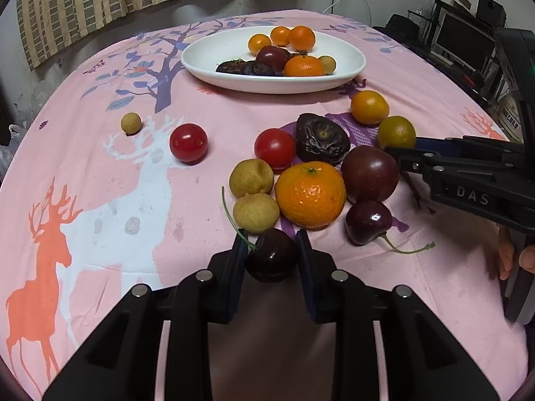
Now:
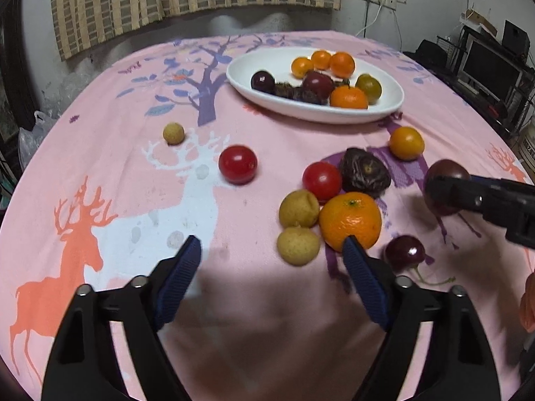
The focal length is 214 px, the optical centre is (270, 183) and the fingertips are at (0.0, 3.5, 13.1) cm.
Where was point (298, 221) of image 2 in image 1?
[249, 191]
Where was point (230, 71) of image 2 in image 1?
[184, 55]
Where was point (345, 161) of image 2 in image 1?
[297, 127]
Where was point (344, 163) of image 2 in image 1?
[296, 129]
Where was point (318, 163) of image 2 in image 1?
[269, 130]
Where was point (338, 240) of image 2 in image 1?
[295, 212]
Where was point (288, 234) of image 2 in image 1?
[236, 205]
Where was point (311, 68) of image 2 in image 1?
[268, 45]
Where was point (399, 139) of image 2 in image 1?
[359, 103]
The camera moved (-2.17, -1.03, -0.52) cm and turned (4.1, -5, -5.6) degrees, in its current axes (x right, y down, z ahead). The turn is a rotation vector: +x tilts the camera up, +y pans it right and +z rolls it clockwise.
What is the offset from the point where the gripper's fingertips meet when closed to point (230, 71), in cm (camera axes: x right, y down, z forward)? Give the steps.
Same point in image 1: (184, 55)
Lens distortion: too large to triangulate
Estimated depth ≈ 25.8 cm
Right of the camera ≈ -5.5 cm
Down from the camera ≈ -15.1 cm
Offset = (right, down, depth) − fingertips = (-5.5, -15.1, 25.8) − (0.0, 3.5, 13.1) = (-5.5, -18.6, 12.7) cm
Would the fingertips close on that exact spot? no
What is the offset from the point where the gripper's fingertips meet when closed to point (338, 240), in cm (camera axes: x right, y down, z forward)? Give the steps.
Same point in image 1: (295, 212)
Lens distortion: too large to triangulate
Estimated depth ≈ 12.1 cm
Right of the camera ≈ 4.1 cm
Down from the camera ≈ 3.4 cm
Offset = (right, down, depth) − fingertips = (4.1, 3.4, 12.1) − (0.0, 3.5, 13.1) = (4.1, -0.1, -1.0) cm
Would the fingertips close on that exact spot? maybe
